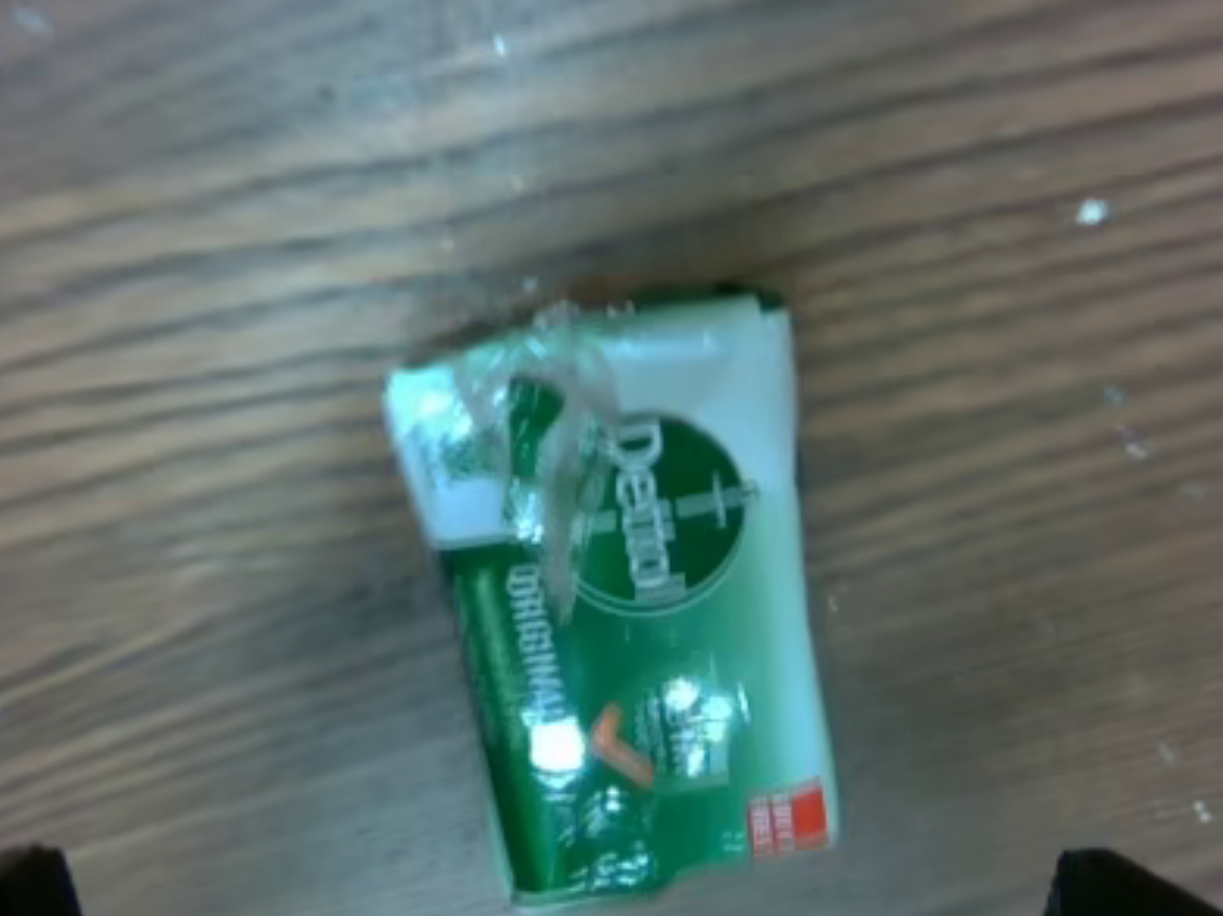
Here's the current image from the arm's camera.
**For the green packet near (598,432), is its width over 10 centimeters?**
no

